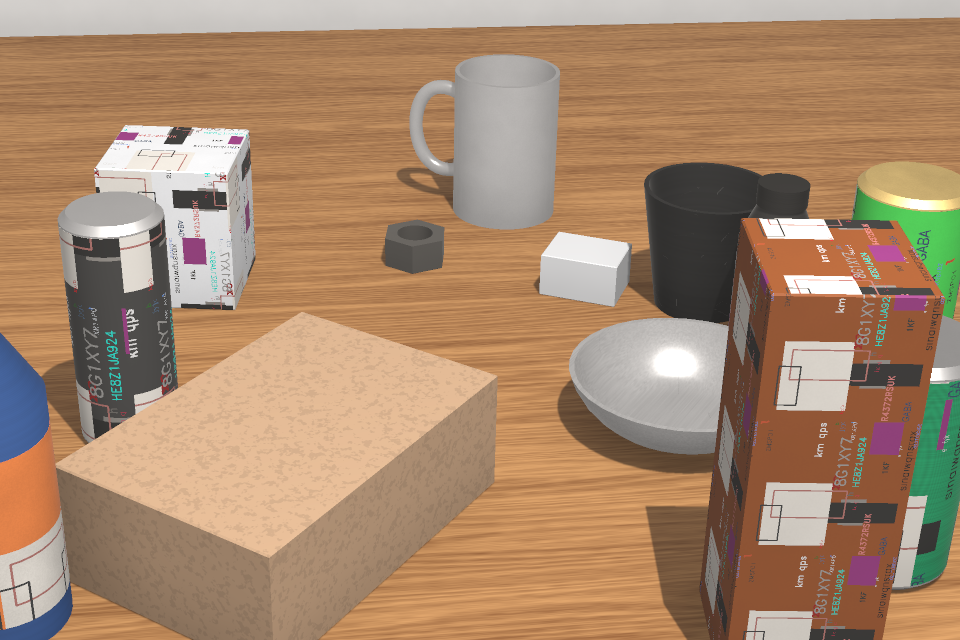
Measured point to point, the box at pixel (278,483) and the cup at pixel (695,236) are 14.1 inches apart.
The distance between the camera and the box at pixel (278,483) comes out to 26.8 inches.
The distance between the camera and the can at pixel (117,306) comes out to 30.4 inches.
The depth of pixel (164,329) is 31.4 inches.
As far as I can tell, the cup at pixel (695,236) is 36.6 inches from the camera.
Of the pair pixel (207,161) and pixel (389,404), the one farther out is pixel (207,161).
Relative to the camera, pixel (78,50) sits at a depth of 56.2 inches.
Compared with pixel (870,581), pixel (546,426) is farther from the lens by 8.6 inches.
